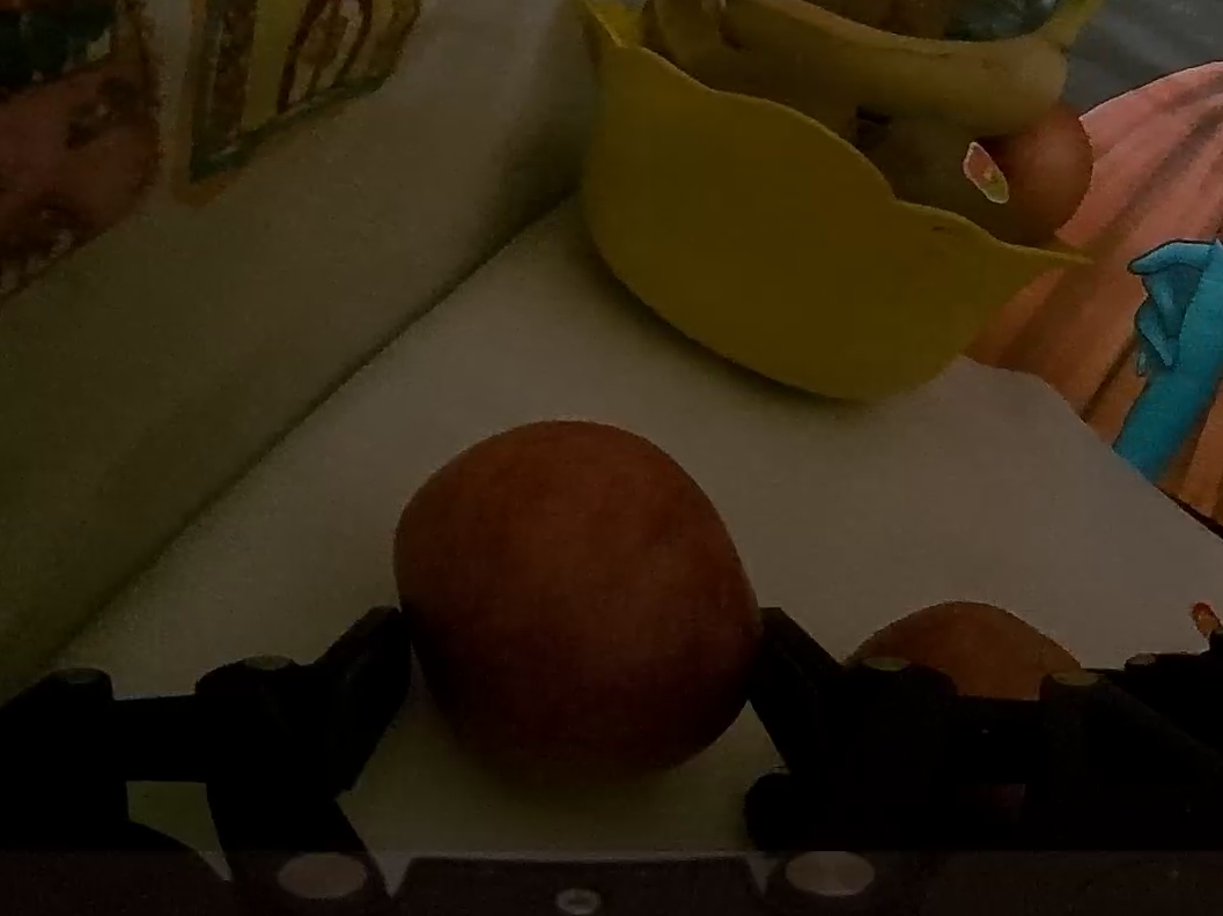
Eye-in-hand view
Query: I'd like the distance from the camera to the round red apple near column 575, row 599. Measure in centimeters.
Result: Depth: 12.2 cm.
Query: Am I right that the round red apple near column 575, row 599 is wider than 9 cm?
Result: No.
